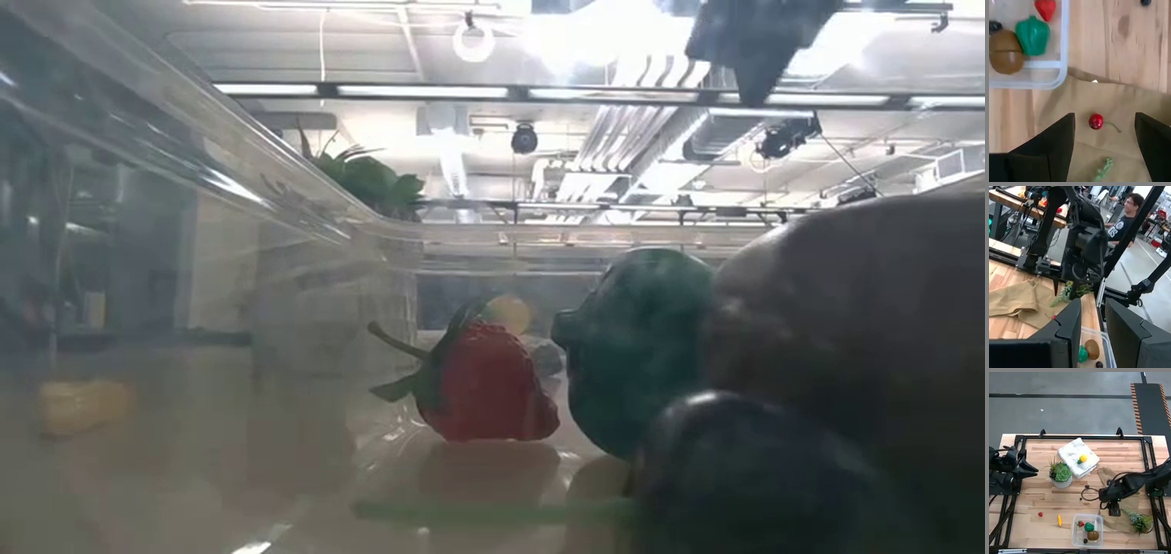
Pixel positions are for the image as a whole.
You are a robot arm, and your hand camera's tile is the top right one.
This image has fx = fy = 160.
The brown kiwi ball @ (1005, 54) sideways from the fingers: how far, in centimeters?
Left 13.7 centimeters
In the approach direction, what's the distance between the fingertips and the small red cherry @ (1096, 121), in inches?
Approx. 5.0 inches
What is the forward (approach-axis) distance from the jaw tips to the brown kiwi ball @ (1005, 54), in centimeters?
Approx. 14.7 centimeters
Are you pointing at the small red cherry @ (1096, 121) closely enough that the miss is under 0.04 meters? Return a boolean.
False
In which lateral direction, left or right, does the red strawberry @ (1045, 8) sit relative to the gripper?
Left
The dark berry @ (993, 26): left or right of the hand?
Left
